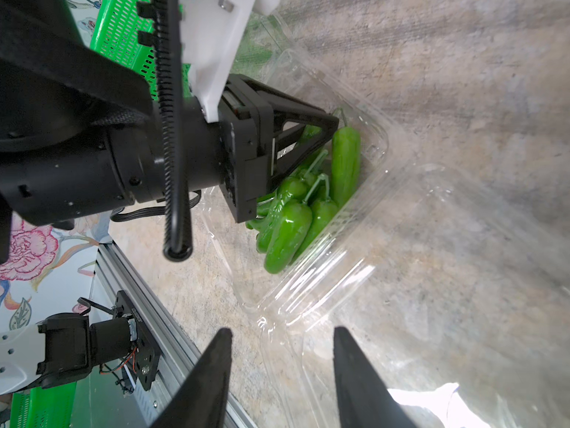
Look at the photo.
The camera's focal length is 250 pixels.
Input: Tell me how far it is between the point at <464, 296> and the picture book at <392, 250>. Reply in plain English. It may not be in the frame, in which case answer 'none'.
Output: none
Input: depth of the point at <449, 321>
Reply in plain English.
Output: The point at <449, 321> lies at roughly 16.3 cm from the camera.
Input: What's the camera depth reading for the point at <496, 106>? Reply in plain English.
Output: From where the picture was taken, the point at <496, 106> is about 15.4 cm away.
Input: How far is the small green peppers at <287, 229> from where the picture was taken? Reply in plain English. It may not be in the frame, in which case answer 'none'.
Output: From the viewpoint of this photo, the small green peppers at <287, 229> is 18.5 cm away.
